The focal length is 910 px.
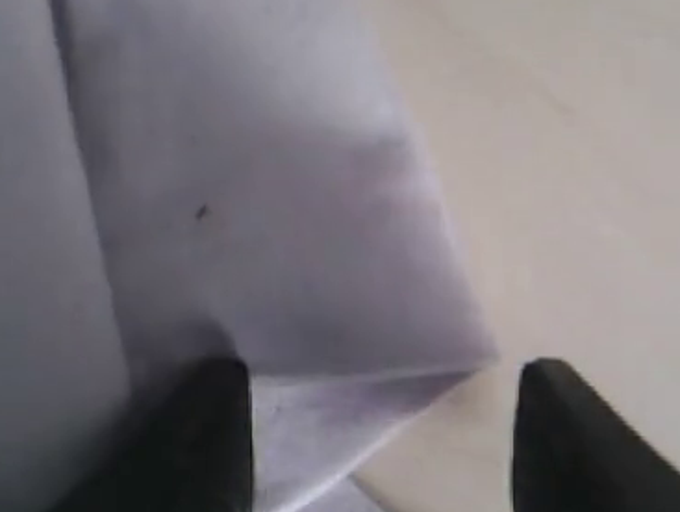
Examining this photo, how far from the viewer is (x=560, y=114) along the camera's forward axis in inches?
5.18

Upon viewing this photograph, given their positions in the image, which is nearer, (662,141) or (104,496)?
(104,496)

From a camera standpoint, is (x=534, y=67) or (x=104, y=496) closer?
(x=104, y=496)

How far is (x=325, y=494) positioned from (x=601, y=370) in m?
0.04

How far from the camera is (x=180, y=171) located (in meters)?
0.13

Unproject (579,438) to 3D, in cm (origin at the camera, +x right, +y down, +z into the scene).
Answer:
(2.5, 1.9, 9.5)

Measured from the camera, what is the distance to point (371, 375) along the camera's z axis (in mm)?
131

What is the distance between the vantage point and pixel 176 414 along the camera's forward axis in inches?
3.98

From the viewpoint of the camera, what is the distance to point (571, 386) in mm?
108

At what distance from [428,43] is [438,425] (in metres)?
0.06

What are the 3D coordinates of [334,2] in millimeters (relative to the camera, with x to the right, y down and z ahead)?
(-1, -36, 128)

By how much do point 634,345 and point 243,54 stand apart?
0.231ft

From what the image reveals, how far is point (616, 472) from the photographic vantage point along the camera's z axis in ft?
0.29

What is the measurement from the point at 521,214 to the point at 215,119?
1.80 inches

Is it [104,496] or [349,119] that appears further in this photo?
[349,119]

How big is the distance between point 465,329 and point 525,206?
2.0 centimetres

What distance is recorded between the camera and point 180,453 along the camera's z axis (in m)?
0.09

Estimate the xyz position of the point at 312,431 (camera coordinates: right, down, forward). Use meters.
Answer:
(-0.004, 0.024, 0.130)

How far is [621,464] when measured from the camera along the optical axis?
90 mm

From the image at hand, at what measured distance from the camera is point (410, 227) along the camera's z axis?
130mm

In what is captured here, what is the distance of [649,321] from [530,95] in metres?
0.04
